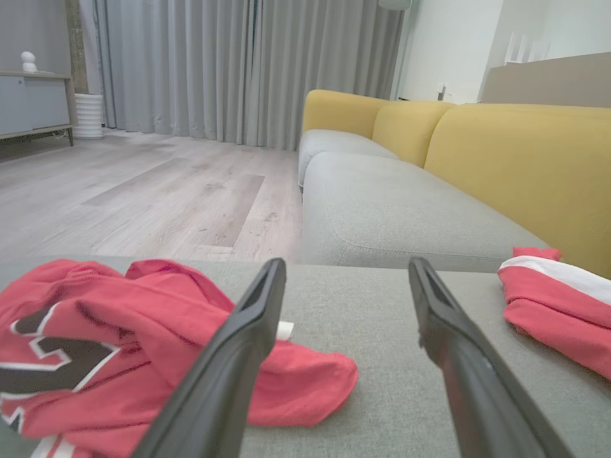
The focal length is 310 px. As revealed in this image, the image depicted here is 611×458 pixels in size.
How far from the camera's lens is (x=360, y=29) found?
3.170 metres

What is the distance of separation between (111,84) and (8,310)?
3.833m

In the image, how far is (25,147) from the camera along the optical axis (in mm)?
2327

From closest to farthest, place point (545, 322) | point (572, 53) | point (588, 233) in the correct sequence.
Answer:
point (545, 322) < point (588, 233) < point (572, 53)

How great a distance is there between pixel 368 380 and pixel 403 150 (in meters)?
1.790

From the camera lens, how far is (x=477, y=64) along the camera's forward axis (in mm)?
1677

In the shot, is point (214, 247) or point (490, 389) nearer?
point (490, 389)

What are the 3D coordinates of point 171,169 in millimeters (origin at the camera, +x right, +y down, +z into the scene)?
(-884, -394, 2212)

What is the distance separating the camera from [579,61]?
1025 mm

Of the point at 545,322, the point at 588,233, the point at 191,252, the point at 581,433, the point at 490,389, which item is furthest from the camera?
the point at 191,252

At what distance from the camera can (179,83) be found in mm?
3341

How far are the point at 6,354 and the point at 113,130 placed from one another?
3763 mm

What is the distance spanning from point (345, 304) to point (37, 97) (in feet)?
8.621

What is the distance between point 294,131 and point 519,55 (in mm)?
2360

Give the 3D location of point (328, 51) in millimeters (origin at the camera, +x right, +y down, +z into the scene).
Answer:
(244, -1820, 3247)

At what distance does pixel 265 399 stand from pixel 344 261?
415 millimetres

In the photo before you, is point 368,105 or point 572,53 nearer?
point 572,53

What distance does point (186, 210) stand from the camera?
1.559 meters

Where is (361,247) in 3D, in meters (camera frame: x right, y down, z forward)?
(0.108, 0.036, 0.584)

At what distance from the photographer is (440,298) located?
0.084 metres

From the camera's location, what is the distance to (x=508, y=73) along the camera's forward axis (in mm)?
1428

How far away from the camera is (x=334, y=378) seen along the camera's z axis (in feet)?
0.637

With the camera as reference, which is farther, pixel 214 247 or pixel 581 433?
pixel 214 247
